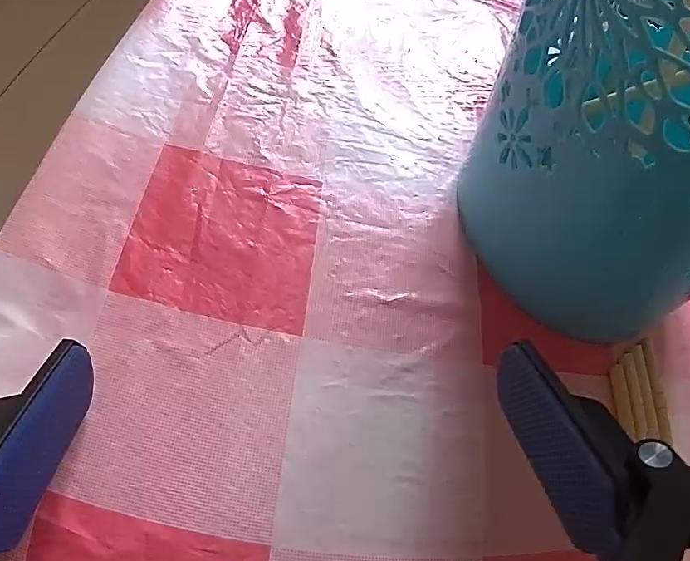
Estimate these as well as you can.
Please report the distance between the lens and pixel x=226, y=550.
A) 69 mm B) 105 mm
B
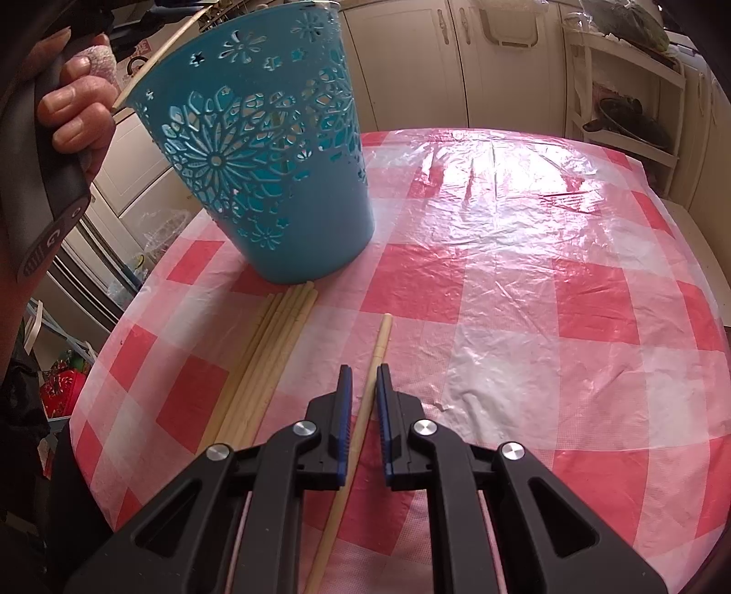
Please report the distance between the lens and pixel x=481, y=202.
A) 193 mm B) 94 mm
A
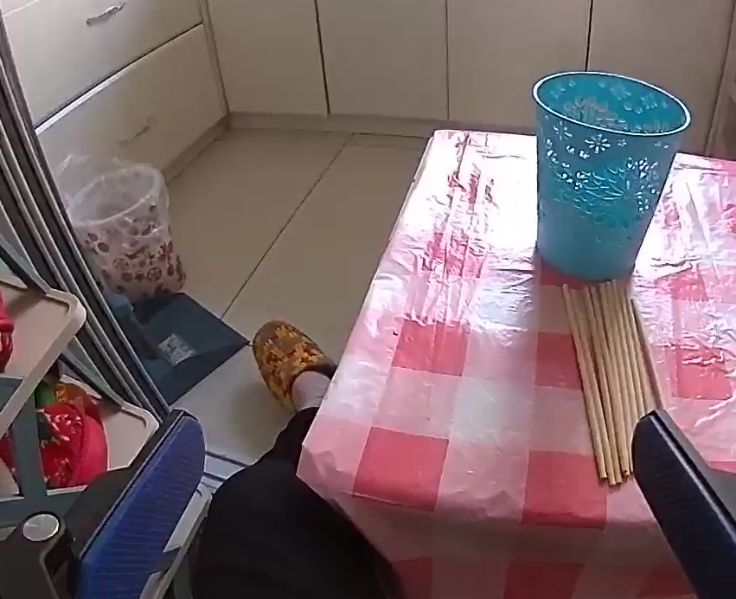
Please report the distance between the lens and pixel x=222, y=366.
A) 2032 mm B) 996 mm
B
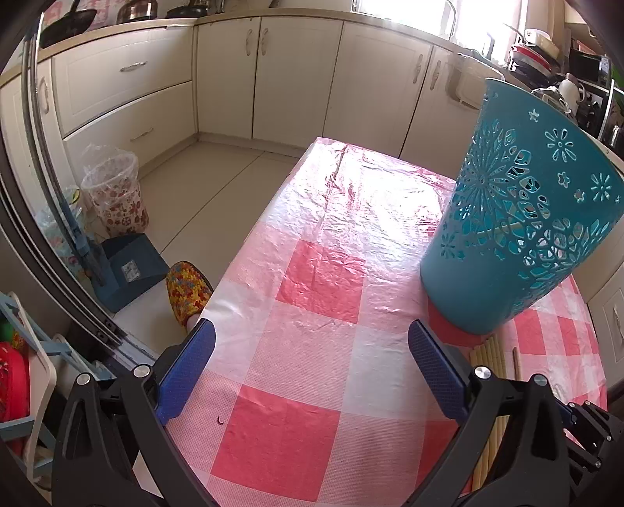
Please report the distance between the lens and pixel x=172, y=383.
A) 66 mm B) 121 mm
A
